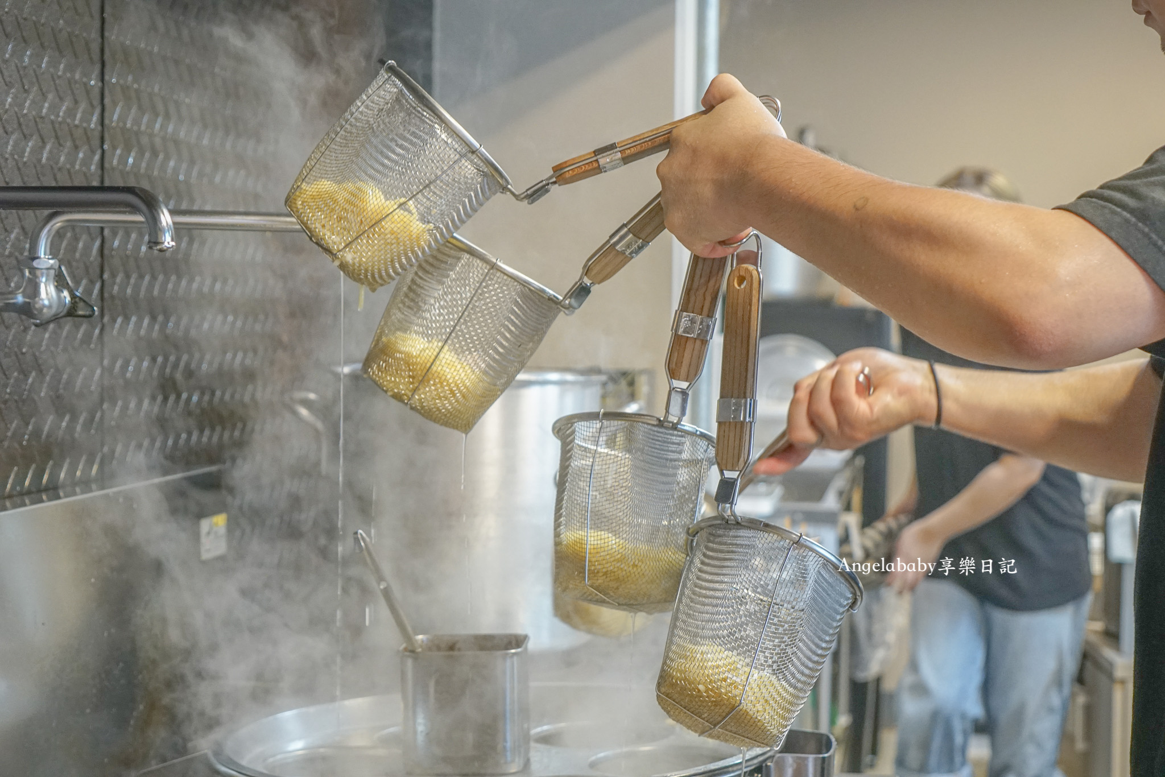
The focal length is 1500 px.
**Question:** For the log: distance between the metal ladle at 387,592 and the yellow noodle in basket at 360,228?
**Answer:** 0.37 m

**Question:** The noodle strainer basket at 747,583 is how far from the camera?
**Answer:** 1.08 m

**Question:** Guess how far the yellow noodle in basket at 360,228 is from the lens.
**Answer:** 1.11 m

